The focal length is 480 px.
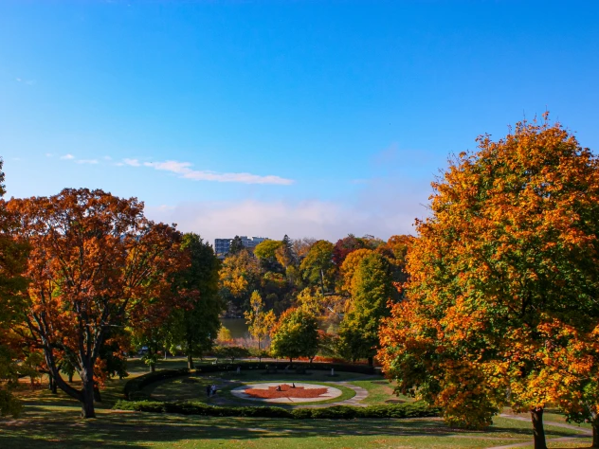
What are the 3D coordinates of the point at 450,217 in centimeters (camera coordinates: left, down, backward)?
(-493, -23, -1604)

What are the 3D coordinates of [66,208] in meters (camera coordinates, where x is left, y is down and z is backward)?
(11.89, -0.80, -24.11)

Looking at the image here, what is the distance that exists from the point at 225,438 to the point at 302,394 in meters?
18.1

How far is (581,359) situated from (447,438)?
33.0ft

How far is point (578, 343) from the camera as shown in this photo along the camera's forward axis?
1235 cm

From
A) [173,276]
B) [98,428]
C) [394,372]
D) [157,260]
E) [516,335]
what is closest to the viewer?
[516,335]

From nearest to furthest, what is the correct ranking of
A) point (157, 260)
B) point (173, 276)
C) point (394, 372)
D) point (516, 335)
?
point (516, 335)
point (394, 372)
point (157, 260)
point (173, 276)

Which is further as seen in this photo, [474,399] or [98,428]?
[98,428]

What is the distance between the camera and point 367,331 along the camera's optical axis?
4824cm

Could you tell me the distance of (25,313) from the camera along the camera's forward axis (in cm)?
1997

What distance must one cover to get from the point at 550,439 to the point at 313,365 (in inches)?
1249

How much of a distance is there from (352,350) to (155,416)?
27101 mm

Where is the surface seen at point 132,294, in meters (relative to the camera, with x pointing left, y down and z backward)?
(8.73, 3.63, -24.76)

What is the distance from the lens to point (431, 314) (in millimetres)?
16064

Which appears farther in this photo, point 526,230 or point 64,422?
point 64,422

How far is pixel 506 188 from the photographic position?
1577cm

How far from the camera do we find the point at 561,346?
44.0 feet

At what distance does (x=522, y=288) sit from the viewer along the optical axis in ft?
46.3

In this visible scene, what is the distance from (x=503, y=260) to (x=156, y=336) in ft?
102

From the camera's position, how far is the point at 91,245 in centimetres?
2402

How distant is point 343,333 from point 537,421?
34.3 meters

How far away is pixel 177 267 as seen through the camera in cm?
2672
